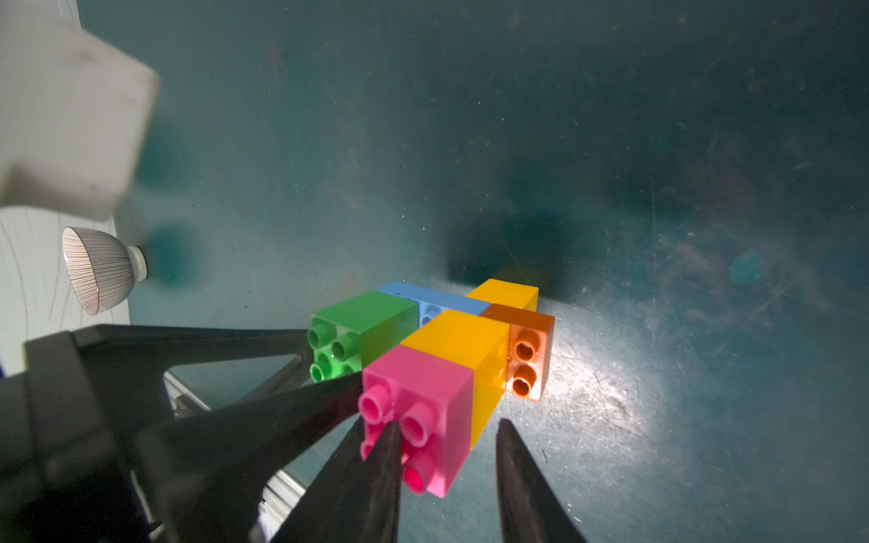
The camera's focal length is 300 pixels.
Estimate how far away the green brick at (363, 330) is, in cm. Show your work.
Actual size ≈ 4.9 cm
Edge pixels: (313, 349), (417, 311)
Size in pixels = √((417 - 313)² + (349 - 311)²) = 111 px
Distance = focal length · actual size / size in pixels = 300 · 4.9 / 111 = 13.2 cm
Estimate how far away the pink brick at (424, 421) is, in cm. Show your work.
Actual size ≈ 3.4 cm
Edge pixels: (360, 414), (470, 427)
Size in pixels = √((470 - 360)² + (427 - 414)²) = 111 px
Distance = focal length · actual size / size in pixels = 300 · 3.4 / 111 = 9.2 cm
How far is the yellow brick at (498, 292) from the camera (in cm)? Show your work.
Actual size ≈ 3.2 cm
Edge pixels: (476, 288), (537, 299)
Size in pixels = √((537 - 476)² + (299 - 288)²) = 62 px
Distance = focal length · actual size / size in pixels = 300 · 3.2 / 62 = 15.5 cm
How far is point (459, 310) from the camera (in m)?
0.141
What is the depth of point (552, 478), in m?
0.198
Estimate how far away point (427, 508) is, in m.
0.257
